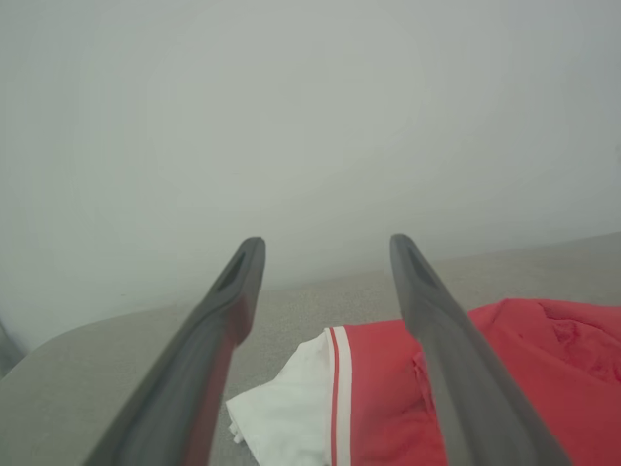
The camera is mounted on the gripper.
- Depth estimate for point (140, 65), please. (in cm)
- 51.4 cm, roughly.
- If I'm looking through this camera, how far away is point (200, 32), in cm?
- Looks like 50.0 cm.
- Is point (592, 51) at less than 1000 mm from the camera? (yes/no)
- Yes.
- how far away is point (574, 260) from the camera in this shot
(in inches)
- The camera is 16.4 in from point (574, 260).
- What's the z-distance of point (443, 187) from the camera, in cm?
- Approximately 61.2 cm.
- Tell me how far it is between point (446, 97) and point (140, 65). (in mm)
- I'd say 519 mm.
